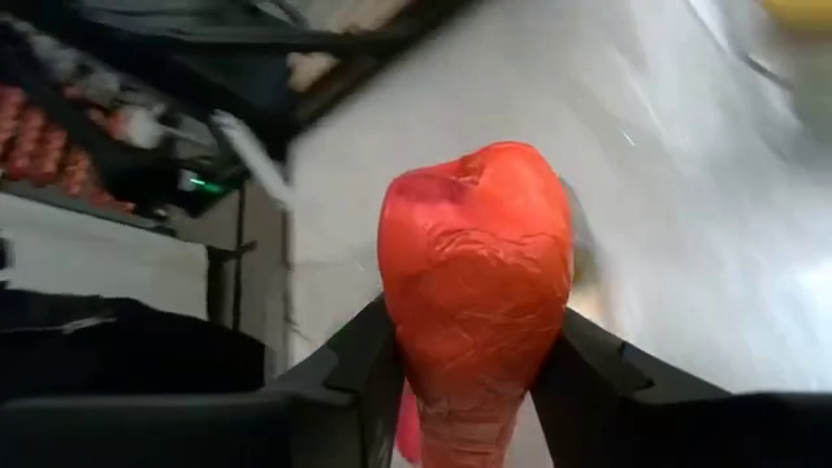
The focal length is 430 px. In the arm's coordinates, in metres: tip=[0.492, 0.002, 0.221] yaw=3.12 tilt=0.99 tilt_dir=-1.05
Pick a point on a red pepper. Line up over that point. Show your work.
Red pepper: at (476, 280)
Where the gripper would land: (648, 380)
Offset right in the picture ≈ 0.023 m (as if seen from straight overhead; perspective puts the point's pixel left of the landing spot)
Offset up in the picture ≈ -0.007 m (as if seen from straight overhead; perspective puts the point's pixel above the landing spot)
Picture right, in the arm's axes = (cos(yaw), sin(yaw)) = (cos(3.12), sin(3.12)) = (-1.000, 0.022)
Picture up, in the arm's axes = (-sin(yaw), cos(yaw)) = (-0.022, -1.000)
Move = offset right × picture right + offset up × picture up = 0.023 × (-1.000, 0.022) + (-0.007) × (-0.022, -1.000) = (-0.023, 0.008) m
Target = tip + move = (0.492, 0.002) + (-0.023, 0.008) = (0.469, 0.010) m
Length of the move = √((-0.023)² + 0.008²) = 0.024 m
Lined up before the move (within 0.02 m)? 0.024 ≥ 0.02, so no
